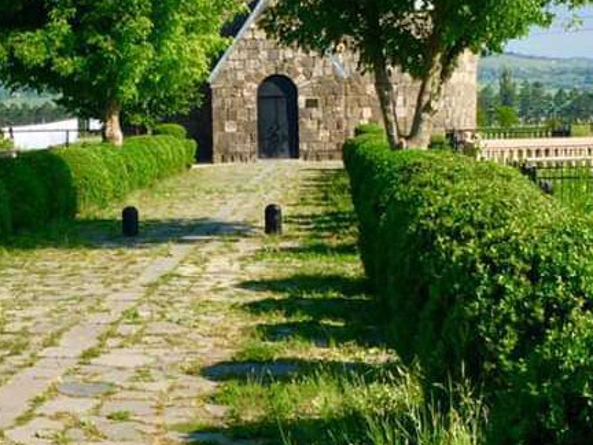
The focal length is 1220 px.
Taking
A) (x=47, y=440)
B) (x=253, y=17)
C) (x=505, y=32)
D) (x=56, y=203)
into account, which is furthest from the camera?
(x=253, y=17)

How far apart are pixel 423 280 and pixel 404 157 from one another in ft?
20.6

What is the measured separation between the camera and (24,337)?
33.9ft

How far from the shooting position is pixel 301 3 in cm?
1837

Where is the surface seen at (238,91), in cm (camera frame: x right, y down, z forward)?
(-204, -459, 4268)

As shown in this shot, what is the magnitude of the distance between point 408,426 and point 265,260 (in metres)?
9.32

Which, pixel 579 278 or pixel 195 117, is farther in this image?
pixel 195 117

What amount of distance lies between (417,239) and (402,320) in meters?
0.49

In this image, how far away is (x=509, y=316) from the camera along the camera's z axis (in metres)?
5.29

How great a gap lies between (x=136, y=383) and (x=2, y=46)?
1931 centimetres

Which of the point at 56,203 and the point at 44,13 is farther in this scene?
the point at 44,13

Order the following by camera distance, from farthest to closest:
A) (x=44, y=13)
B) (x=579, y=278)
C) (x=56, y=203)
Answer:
1. (x=44, y=13)
2. (x=56, y=203)
3. (x=579, y=278)

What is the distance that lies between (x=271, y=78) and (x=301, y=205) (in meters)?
19.0

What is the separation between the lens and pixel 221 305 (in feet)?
39.4

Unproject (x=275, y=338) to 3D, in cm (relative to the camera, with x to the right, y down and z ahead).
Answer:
(-18, 96, 1007)

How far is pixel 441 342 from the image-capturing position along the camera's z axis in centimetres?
604

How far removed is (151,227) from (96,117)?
1317cm

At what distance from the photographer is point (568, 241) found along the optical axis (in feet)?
17.4

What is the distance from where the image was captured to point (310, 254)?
16029mm

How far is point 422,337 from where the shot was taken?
6.47m

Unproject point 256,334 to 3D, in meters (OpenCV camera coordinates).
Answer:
(-0.34, 0.95, 10.31)

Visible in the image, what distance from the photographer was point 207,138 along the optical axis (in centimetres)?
4378
